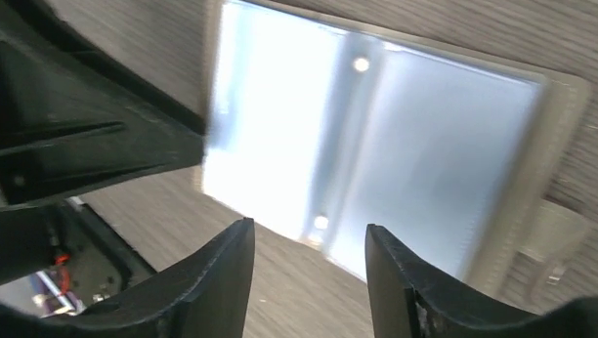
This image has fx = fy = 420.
Question: I need to know which is nearer the camera, pixel (193, 263) or pixel (585, 257). Reply in plain English.
Answer: Pixel (193, 263), by the look of it.

Question: what's the real distance pixel (373, 32) to pixel (585, 257)
Reply in plain English.
Answer: It's about 0.111 m.

Question: How far back is pixel (90, 210) relative to pixel (26, 17), as seen by the camera? Reply in plain English.
Answer: About 0.152 m.

Question: If you measured straight from pixel (295, 215) to pixel (90, 210) with a ruler, what would you get? Reply in plain English.
Answer: Close to 0.205 m.

Question: Find the difference in distance from the camera, pixel (295, 215) versus pixel (373, 32). Reply in plain English.
Answer: Roughly 0.032 m farther from the camera.

